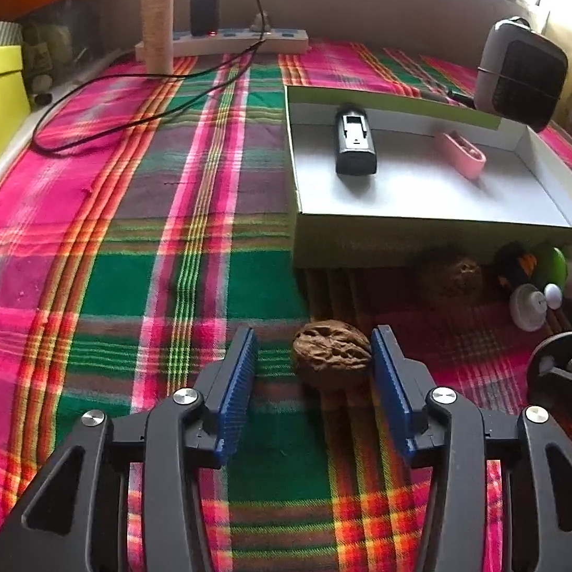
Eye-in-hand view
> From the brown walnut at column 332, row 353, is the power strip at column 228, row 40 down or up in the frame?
up
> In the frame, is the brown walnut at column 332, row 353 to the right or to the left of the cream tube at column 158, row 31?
right
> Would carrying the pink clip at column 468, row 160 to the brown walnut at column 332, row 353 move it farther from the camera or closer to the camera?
closer
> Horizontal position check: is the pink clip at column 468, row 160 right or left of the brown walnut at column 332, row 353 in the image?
right
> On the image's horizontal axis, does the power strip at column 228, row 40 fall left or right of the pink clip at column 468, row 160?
left
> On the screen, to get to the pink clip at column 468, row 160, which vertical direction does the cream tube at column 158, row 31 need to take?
down
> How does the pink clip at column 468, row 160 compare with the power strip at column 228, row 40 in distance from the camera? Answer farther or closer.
closer
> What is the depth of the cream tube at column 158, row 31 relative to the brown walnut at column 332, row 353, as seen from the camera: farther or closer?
farther
